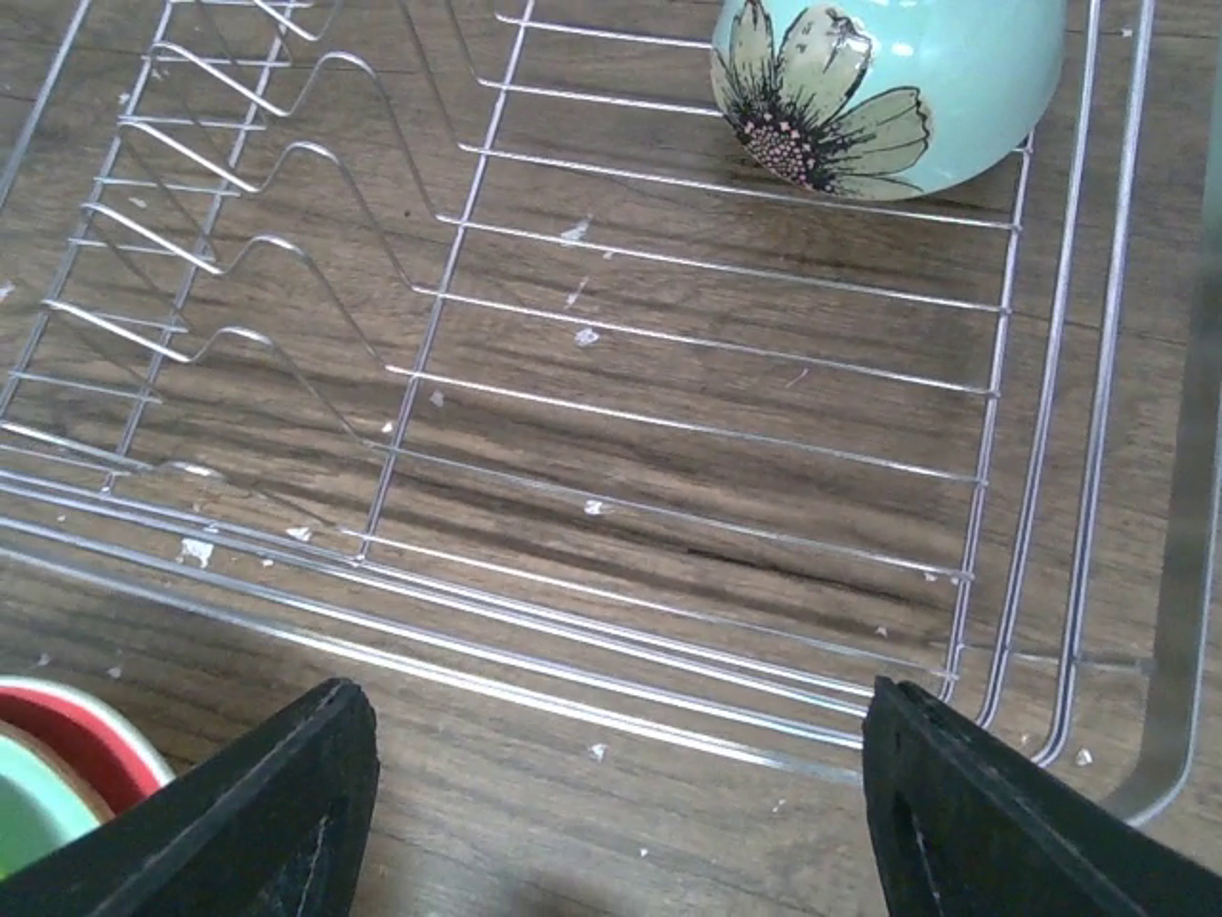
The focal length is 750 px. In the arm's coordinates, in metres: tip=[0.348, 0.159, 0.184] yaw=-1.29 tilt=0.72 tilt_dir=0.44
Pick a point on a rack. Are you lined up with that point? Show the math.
Rack: pixel (222, 86)
Where the gripper would land if it went straight down: (688, 689)
Error right in the image: about -0.211 m
Error up in the image: about 0.270 m
Image right, in the arm's axes = (cos(yaw), sin(yaw)) = (cos(-1.29), sin(-1.29)) = (0.277, -0.961)
Image up, in the arm's axes = (-sin(yaw), cos(yaw)) = (0.961, 0.277)
Move = error right * image right + error up * image up = -0.211 * (0.277, -0.961) + 0.270 * (0.961, 0.277) = (0.201, 0.278) m
Target = tip + move = (0.348, 0.159) + (0.201, 0.278) = (0.549, 0.437) m
Distance to move = sqrt(0.201^2 + 0.278^2) = 0.343 m
Lined up (within 0.02 m)? 0.343 >= 0.02, so no
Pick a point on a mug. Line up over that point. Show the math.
Mug: pixel (863, 100)
Where the gripper would land if it went straight down: (688, 689)
Error right in the image: about 0.063 m
Error up in the image: about 0.175 m
Image right, in the arm's axes = (cos(yaw), sin(yaw)) = (cos(-1.29), sin(-1.29)) = (0.277, -0.961)
Image up, in the arm's axes = (-sin(yaw), cos(yaw)) = (0.961, 0.277)
Move = error right * image right + error up * image up = 0.063 * (0.277, -0.961) + 0.175 * (0.961, 0.277) = (0.186, -0.012) m
Target = tip + move = (0.348, 0.159) + (0.186, -0.012) = (0.534, 0.147) m
Distance to move = sqrt(0.186^2 + (-0.012)^2) = 0.186 m
Lined up before the move (within 0.02 m)? 0.186 >= 0.02, so no
